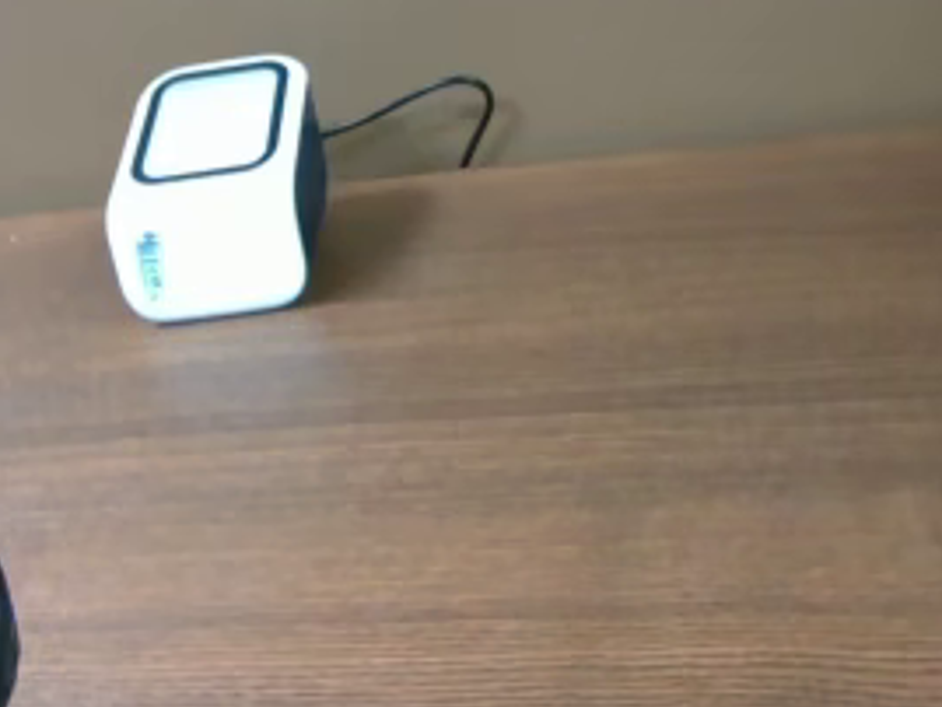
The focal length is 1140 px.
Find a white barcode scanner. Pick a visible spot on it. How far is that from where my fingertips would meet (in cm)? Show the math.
Where the fingertips would meet: pixel (557, 602), depth ~ 9.5 cm
White barcode scanner: pixel (225, 173), depth ~ 52.3 cm
Forward = object depth - fingertip depth = 52.3 - 9.5 = 42.8 cm
Right of the fingertips ~ -15.3 cm
Down from the fingertips ~ -4.0 cm
Total distance = sqrt(forward**2 + right**2 + down**2) = sqrt(42.8**2 + (-15.3)**2 + (-4.0)**2) = 45.6 cm
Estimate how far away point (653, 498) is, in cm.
37.9
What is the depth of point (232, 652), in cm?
34.4
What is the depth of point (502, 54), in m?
0.631
